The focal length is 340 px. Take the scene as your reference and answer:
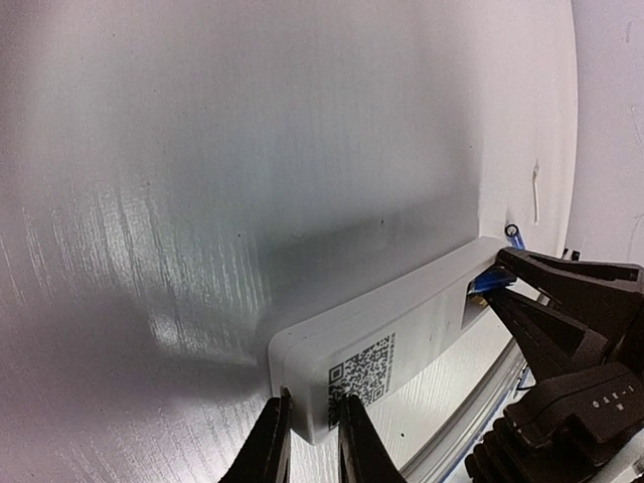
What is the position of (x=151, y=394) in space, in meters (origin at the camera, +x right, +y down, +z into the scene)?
(-0.040, 0.040, 0.073)

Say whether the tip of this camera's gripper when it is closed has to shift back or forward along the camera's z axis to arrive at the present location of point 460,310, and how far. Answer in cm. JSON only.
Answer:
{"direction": "forward", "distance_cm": 4.1}

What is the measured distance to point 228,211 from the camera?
0.258 feet

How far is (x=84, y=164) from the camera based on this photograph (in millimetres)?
55

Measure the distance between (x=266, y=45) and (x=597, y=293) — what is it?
0.145m

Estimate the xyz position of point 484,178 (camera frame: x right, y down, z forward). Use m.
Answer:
(0.097, -0.032, 0.176)

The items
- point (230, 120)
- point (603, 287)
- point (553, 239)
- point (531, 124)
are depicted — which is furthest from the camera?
point (553, 239)

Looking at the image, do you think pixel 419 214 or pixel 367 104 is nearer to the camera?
pixel 367 104

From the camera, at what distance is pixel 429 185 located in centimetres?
13.6

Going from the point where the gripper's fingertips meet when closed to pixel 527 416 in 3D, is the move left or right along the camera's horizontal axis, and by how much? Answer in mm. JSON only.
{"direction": "right", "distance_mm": 46}

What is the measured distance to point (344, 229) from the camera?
0.106 m

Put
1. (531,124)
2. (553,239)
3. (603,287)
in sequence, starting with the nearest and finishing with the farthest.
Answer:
(603,287)
(531,124)
(553,239)

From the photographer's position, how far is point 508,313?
0.468 ft

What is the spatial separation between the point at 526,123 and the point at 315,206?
22.7 cm

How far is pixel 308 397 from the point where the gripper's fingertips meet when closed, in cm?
1.4

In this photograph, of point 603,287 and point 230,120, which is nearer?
point 230,120

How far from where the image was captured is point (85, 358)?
0.198 feet

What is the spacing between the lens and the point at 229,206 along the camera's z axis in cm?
7.9

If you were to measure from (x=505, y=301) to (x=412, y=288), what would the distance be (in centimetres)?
6.5

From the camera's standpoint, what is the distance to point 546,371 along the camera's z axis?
0.117 m

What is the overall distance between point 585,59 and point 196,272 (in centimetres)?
71.5

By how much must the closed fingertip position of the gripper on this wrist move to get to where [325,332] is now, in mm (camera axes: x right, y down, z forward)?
(4, -25, 2)

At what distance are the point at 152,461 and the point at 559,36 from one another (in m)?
0.555

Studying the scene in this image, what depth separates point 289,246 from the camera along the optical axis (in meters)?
0.093

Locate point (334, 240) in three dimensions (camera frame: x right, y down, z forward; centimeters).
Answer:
(0.7, 0.2, 10.5)
